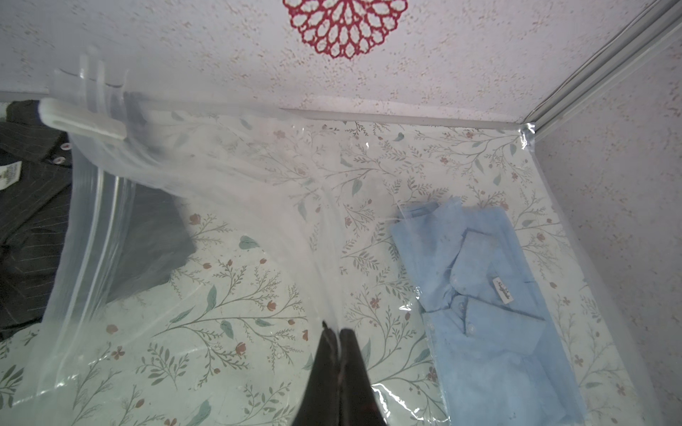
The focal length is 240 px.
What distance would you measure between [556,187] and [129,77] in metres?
0.827

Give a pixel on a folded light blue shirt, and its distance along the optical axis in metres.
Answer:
(490, 295), 0.358 metres

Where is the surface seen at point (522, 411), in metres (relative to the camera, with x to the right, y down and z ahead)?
(0.230, 0.235, 0.297)

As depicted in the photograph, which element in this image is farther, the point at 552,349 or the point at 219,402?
the point at 552,349

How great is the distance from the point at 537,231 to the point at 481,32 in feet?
1.058

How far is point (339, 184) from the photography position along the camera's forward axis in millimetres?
390

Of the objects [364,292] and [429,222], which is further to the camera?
[429,222]

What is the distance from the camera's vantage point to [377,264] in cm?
35.0

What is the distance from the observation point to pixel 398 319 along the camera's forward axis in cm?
32.5

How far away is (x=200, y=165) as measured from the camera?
1.191 ft

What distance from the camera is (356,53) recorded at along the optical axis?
387 mm

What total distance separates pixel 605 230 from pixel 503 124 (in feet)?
0.862

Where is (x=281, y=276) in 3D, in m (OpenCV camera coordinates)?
(-0.077, 0.085, 0.322)

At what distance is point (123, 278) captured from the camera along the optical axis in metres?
0.292

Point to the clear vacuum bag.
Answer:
(240, 176)

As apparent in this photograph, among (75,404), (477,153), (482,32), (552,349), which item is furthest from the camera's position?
(477,153)

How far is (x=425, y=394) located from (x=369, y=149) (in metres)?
0.343

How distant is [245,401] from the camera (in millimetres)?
266

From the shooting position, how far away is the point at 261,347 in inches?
11.33
